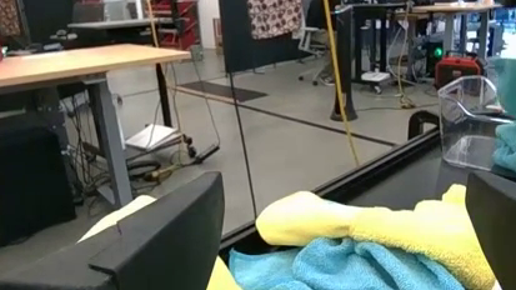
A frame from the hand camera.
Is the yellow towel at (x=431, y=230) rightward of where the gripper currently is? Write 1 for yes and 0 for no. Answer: 1
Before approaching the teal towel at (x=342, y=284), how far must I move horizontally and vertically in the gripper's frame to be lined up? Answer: Right: 16 millimeters, then down: 168 millimeters.
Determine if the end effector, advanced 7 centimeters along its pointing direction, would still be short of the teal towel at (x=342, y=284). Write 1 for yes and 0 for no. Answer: 1
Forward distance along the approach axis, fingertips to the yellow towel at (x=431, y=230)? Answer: 177 millimeters.
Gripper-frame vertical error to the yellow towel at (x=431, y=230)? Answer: Down: 134 millimeters.
